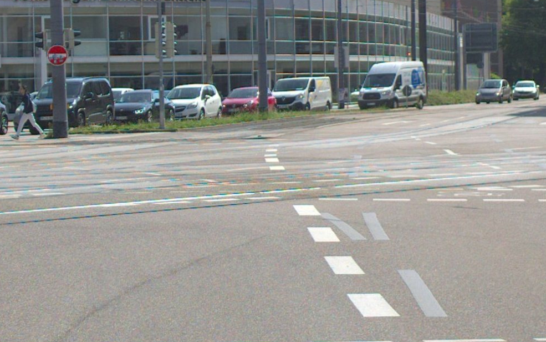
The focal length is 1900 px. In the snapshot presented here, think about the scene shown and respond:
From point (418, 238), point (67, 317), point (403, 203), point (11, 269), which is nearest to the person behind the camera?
point (67, 317)

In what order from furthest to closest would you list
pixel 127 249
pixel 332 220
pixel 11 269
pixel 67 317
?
pixel 332 220 → pixel 127 249 → pixel 11 269 → pixel 67 317

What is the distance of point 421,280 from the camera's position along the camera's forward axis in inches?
615

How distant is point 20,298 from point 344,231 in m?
6.48

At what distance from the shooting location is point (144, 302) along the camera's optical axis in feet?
45.8

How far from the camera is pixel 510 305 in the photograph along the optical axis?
1391 centimetres

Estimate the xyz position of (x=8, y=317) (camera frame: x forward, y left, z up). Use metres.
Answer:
(13.03, 1.82, -1.00)

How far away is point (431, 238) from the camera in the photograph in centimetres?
1931

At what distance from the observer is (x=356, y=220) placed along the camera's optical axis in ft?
69.2

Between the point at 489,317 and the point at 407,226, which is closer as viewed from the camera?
the point at 489,317

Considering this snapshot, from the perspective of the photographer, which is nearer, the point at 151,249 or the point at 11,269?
the point at 11,269

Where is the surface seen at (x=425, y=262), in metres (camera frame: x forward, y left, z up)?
(17.13, -1.37, -0.81)

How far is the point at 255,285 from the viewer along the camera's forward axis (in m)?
15.2

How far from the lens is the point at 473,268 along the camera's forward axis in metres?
16.5

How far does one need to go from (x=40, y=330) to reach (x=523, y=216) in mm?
10381

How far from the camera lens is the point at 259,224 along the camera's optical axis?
20.7m

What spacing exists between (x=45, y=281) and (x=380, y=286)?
269 centimetres

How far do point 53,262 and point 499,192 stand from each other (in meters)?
9.84

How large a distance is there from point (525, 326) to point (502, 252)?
209 inches

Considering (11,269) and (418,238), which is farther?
(418,238)

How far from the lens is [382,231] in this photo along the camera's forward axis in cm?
2005

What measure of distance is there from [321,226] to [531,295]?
6074 millimetres

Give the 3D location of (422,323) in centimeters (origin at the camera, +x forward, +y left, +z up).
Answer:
(1287, -100, -102)
